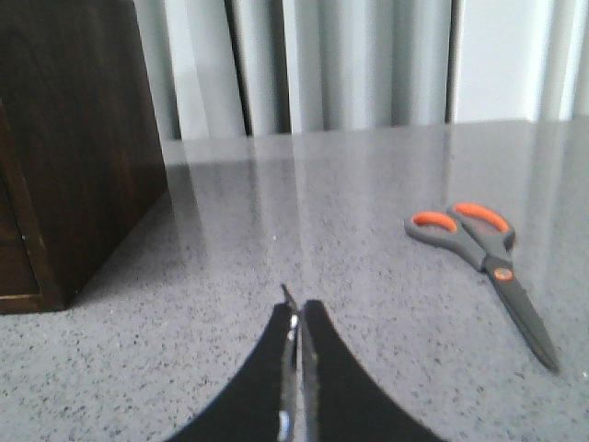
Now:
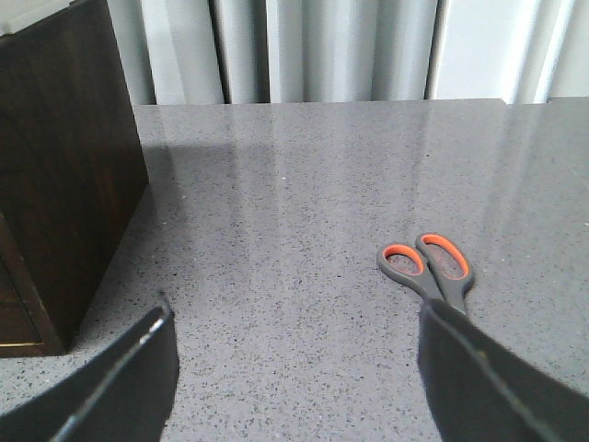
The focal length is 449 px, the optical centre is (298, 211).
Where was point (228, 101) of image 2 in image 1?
[250, 134]
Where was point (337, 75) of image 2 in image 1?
[356, 105]
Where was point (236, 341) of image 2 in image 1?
[250, 294]
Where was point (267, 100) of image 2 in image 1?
[288, 131]
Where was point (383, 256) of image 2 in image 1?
[412, 222]
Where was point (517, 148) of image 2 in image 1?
[548, 147]
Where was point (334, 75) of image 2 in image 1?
[353, 104]
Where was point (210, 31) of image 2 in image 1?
[233, 68]
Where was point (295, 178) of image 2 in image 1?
[316, 178]
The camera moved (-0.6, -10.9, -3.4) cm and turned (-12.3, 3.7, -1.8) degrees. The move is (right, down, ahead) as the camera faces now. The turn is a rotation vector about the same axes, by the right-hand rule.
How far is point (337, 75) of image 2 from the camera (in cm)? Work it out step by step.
Same point in image 1: (356, 105)
Lens distortion: small
Without the rotation = (356, 105) rotated by (12.3, -3.7, 1.8) degrees = (335, -1)
Parallax in y = -1 - 75 = -76 px
Pixels from centre = -1 - 211 = -212 px
Depth = (focal length · move down - pixels from centre · move ahead) / parallax = (449 · (-10.9) - (-212) · (-3.4)) / (-76) = (-4894.1 - 720.8) / (-76) = -5614.9 / (-76) = 73.9 cm
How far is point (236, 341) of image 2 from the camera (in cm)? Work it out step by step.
Same point in image 1: (250, 294)
Lens distortion: small
Without the rotation = (250, 294) rotated by (12.3, -3.7, 1.8) degrees = (220, 195)
Parallax in y = 195 - 341 = -146 px
Pixels from centre = 195 - 211 = -16 px
Depth = (focal length · move down - pixels from centre · move ahead) / parallax = (449 · (-10.9) - (-16) · (-3.4)) / (-146) = (-4894.1 - 54.4) / (-146) = -4948.5 / (-146) = 33.9 cm
